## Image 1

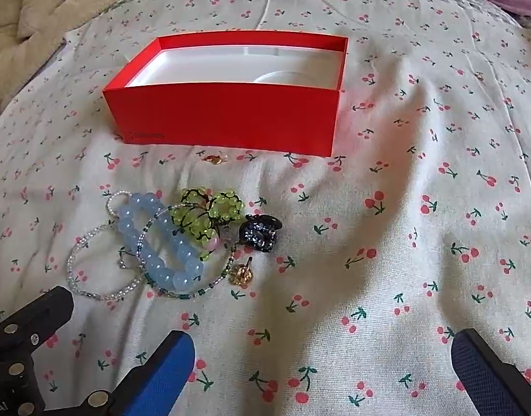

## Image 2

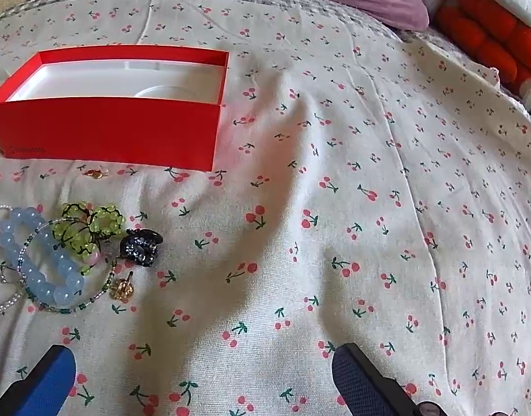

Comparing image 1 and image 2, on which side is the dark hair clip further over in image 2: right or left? Left
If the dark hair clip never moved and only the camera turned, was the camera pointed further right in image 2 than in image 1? Yes
